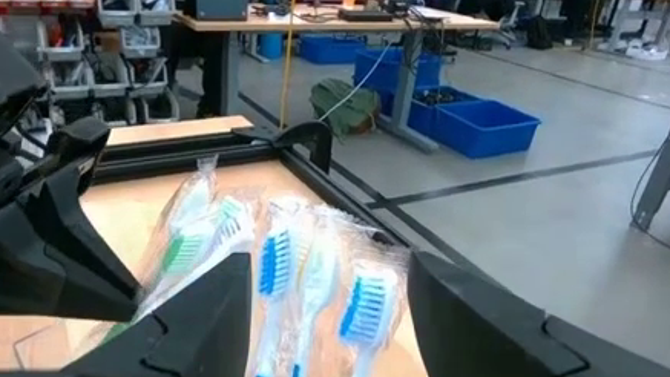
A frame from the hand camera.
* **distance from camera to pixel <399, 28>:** 2.54 m
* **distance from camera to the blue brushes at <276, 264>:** 0.19 m
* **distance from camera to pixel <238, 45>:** 2.52 m
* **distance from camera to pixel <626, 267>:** 2.17 m
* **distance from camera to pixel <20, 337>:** 0.35 m
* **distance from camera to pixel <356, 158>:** 2.84 m
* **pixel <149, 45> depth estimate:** 1.97 m
